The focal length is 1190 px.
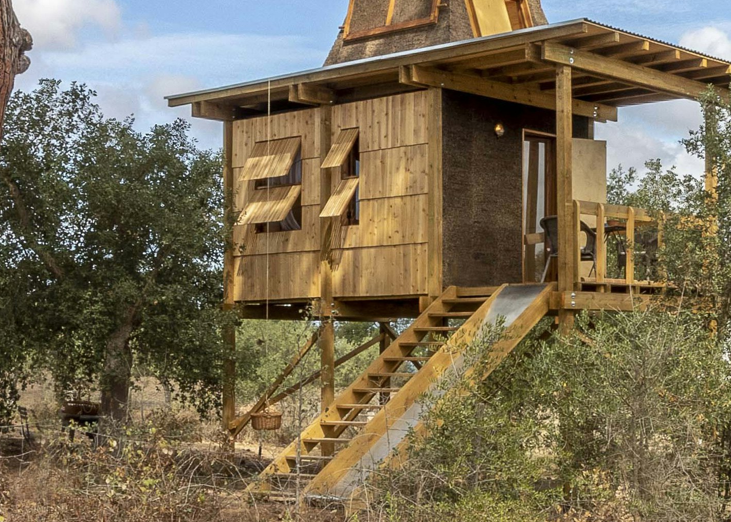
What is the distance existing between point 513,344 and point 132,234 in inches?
189

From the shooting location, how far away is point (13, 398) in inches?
530

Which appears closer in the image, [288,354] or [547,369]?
[547,369]

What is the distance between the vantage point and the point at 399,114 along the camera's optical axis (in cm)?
1319

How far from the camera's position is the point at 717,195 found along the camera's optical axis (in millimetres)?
9793

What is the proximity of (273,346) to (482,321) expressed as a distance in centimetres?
1512

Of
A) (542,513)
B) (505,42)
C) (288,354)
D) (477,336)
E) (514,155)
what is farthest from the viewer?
(288,354)

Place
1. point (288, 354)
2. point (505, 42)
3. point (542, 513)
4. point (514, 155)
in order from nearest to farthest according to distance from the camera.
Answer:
1. point (542, 513)
2. point (505, 42)
3. point (514, 155)
4. point (288, 354)

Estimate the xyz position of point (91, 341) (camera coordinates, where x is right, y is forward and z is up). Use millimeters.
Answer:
(-2969, 13363, -873)

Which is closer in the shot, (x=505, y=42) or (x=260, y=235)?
(x=505, y=42)

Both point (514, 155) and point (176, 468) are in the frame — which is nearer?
point (176, 468)

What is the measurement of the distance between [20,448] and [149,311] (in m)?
1.94

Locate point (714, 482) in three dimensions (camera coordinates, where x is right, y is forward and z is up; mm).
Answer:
(2717, 9119, -1733)

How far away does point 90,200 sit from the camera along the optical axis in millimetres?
13186

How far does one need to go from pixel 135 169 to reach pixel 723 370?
7177 millimetres

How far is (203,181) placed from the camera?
46.0 ft

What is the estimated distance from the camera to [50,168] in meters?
13.3

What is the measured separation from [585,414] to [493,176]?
18.0 ft

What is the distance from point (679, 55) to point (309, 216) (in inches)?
184

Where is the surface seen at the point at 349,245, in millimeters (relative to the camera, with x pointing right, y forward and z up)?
(-172, 13764, 178)

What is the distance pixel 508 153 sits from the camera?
1385 cm

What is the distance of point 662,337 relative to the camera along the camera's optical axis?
8636mm

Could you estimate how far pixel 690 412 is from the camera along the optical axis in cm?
860
